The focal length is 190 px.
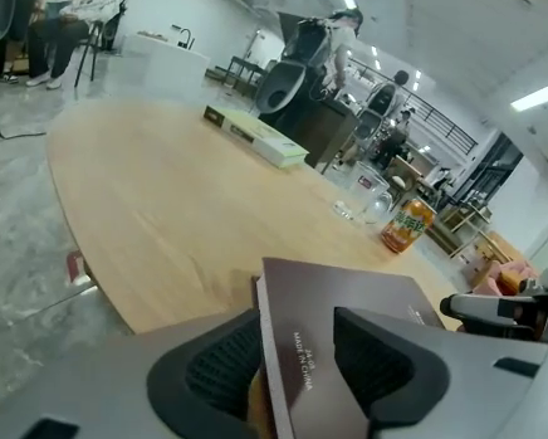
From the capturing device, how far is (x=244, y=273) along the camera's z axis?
169 millimetres

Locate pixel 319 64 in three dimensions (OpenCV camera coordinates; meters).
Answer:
(0.311, -1.162, 1.150)

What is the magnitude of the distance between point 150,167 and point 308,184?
0.29m

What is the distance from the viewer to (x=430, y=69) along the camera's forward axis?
2565 millimetres

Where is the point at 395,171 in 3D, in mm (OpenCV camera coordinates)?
(2112, -848, 2860)

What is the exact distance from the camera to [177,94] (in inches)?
86.76

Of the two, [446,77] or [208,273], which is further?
[446,77]

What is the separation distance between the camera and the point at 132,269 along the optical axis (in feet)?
0.41

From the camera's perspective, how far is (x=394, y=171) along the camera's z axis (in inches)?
112.90

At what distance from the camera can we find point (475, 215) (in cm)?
301.1

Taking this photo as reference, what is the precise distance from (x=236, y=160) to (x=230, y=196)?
11.6cm

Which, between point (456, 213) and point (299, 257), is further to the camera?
point (456, 213)

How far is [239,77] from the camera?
4844 millimetres

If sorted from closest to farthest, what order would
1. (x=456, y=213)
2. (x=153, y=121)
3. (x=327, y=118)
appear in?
(x=153, y=121)
(x=327, y=118)
(x=456, y=213)

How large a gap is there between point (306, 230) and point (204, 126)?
324 mm

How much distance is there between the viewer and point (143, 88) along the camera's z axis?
183.1cm

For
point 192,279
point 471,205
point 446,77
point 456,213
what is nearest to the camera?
point 192,279

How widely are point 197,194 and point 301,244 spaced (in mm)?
139

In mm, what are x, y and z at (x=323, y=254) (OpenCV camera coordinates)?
(63, 46, 237)

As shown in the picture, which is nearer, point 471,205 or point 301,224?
point 301,224

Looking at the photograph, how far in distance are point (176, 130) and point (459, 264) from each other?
13.190ft

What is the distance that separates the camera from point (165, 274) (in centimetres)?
13.5

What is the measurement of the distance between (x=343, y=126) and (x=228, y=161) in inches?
64.70
